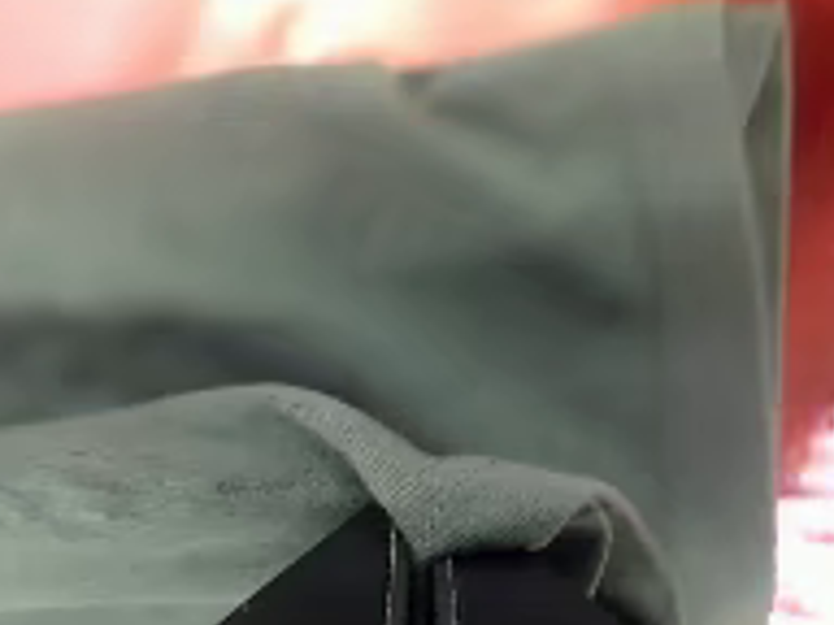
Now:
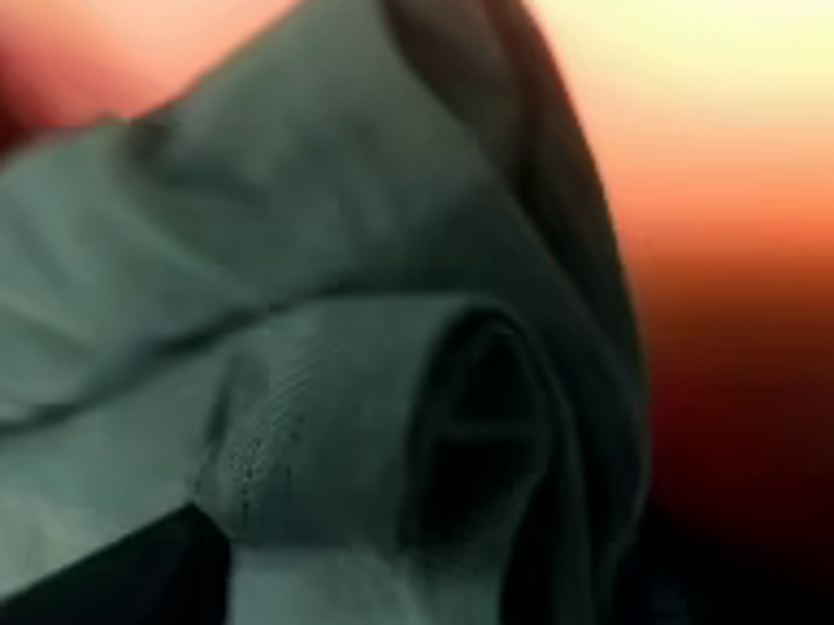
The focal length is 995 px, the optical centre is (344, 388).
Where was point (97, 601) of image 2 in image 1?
on the gripper
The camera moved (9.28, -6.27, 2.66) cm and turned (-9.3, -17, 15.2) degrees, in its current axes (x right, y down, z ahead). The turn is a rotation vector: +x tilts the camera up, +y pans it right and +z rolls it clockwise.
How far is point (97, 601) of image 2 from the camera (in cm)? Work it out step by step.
Match in image 1: it moves with the camera, so can't triangulate
Depth by eye ≈ 12.7 cm
